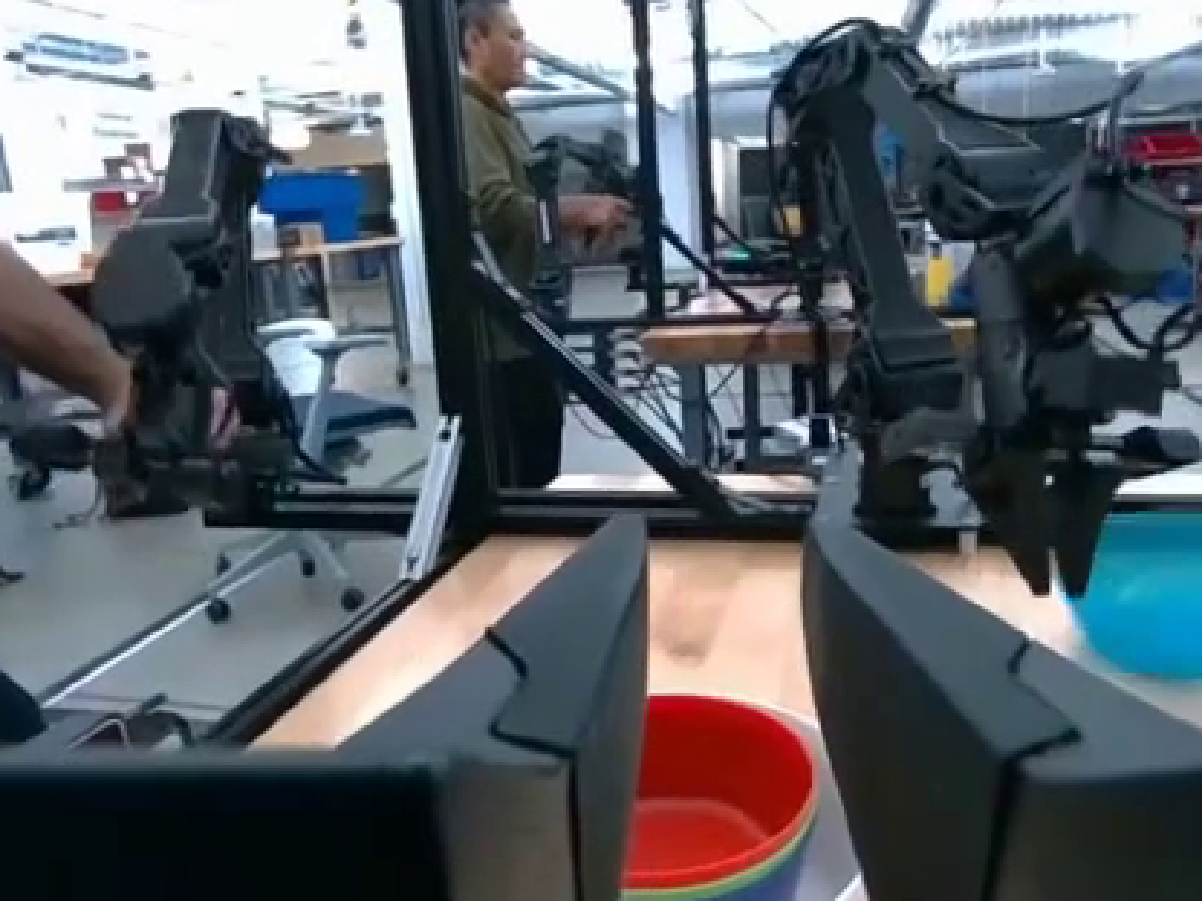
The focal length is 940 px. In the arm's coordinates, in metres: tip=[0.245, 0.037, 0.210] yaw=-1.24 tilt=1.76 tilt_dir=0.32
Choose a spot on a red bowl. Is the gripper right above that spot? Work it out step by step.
Red bowl: at (703, 772)
Going straight down, the gripper lands: below the image
Offset right in the image ≈ 0.001 m
Offset up in the image ≈ 0.237 m
Image right, in the arm's axes = (cos(yaw), sin(yaw)) = (cos(-1.24), sin(-1.24)) = (0.325, -0.946)
Image up, in the arm's axes = (-sin(yaw), cos(yaw)) = (0.946, 0.325)
Move = offset right × image right + offset up × image up = 0.001 × (0.325, -0.946) + 0.237 × (0.946, 0.325) = (0.225, 0.076) m
New position = tip + move = (0.245, 0.037) + (0.225, 0.076) = (0.470, 0.113) m
Distance to move = √(0.225² + 0.076²) = 0.237 m
Lined up (within 0.02 m)? 0.237 ≥ 0.02, so no
